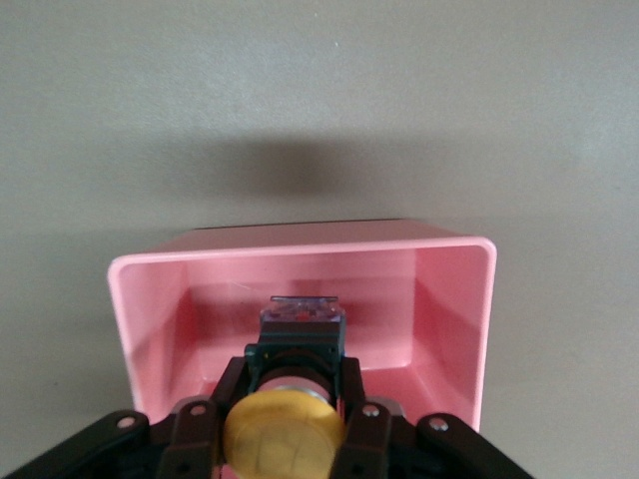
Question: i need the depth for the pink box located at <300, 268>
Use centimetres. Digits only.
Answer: 21.5

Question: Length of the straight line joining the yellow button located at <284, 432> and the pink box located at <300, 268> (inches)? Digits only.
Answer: 4.3

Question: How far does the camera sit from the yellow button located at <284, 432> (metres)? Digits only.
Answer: 0.113

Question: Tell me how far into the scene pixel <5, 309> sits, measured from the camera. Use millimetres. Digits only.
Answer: 208

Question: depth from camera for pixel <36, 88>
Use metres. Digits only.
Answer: 0.184

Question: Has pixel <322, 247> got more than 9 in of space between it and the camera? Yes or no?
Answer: No

